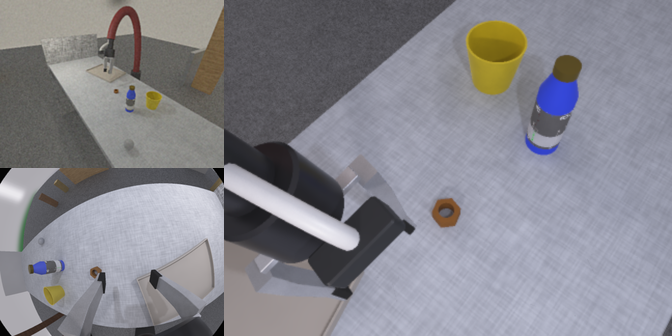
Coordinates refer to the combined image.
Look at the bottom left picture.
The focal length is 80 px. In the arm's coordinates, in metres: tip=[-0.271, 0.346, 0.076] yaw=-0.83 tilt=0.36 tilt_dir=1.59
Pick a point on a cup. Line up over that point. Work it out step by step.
Cup: pixel (55, 293)
Where the gripper would land: (131, 267)
Error right in the picture ≈ -0.286 m
Error up in the picture ≈ -0.118 m
Picture right, in the arm's axes = (cos(yaw), sin(yaw)) = (cos(-0.83), sin(-0.83)) = (0.675, -0.738)
Picture up, in the arm's axes = (-sin(yaw), cos(yaw)) = (0.738, 0.675)
Move = error right × picture right + error up × picture up = -0.286 × (0.675, -0.738) + (-0.118) × (0.738, 0.675) = (-0.280, 0.131) m
Goal = tip + move = (-0.271, 0.346) + (-0.280, 0.131) = (-0.551, 0.477) m
Length of the move = √((-0.280)² + 0.131²) = 0.309 m
Lined up to begin with (within 0.02 m)? 0.309 ≥ 0.02, so no
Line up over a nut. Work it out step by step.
Nut: pixel (92, 271)
Where the gripper would land: (131, 267)
Error right in the picture ≈ -0.118 m
Error up in the picture ≈ -0.015 m
Picture right, in the arm's axes = (cos(yaw), sin(yaw)) = (cos(-0.83), sin(-0.83)) = (0.675, -0.738)
Picture up, in the arm's axes = (-sin(yaw), cos(yaw)) = (0.738, 0.675)
Move = error right × picture right + error up × picture up = -0.118 × (0.675, -0.738) + (-0.015) × (0.738, 0.675) = (-0.091, 0.077) m
Goal = tip + move = (-0.271, 0.346) + (-0.091, 0.077) = (-0.362, 0.423) m
Length of the move = √((-0.091)² + 0.077²) = 0.119 m
Lined up to begin with (within 0.02 m)? 0.119 ≥ 0.02, so no
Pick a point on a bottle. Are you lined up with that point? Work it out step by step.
Bottle: pixel (46, 267)
Where the gripper would land: (131, 267)
Error right in the picture ≈ -0.265 m
Error up in the picture ≈ -0.003 m
Picture right, in the arm's axes = (cos(yaw), sin(yaw)) = (cos(-0.83), sin(-0.83)) = (0.675, -0.738)
Picture up, in the arm's axes = (-sin(yaw), cos(yaw)) = (0.738, 0.675)
Move = error right × picture right + error up × picture up = -0.265 × (0.675, -0.738) + (-0.003) × (0.738, 0.675) = (-0.181, 0.194) m
Goal = tip + move = (-0.271, 0.346) + (-0.181, 0.194) = (-0.452, 0.540) m
Length of the move = √((-0.181)² + 0.194²) = 0.265 m
Lined up (within 0.02 m)? 0.265 ≥ 0.02, so no
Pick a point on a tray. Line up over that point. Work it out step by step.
Tray: pixel (182, 276)
Where the gripper would land: (131, 267)
Error right in the picture ≈ 0.165 m
Error up in the picture ≈ -0.033 m
Picture right, in the arm's axes = (cos(yaw), sin(yaw)) = (cos(-0.83), sin(-0.83)) = (0.675, -0.738)
Picture up, in the arm's axes = (-sin(yaw), cos(yaw)) = (0.738, 0.675)
Move = error right × picture right + error up × picture up = 0.165 × (0.675, -0.738) + (-0.033) × (0.738, 0.675) = (0.087, -0.144) m
Goal = tip + move = (-0.271, 0.346) + (0.087, -0.144) = (-0.184, 0.202) m
Length of the move = √(0.087² + (-0.144)²) = 0.168 m
Lined up to begin with (within 0.02 m)? 0.168 ≥ 0.02, so no
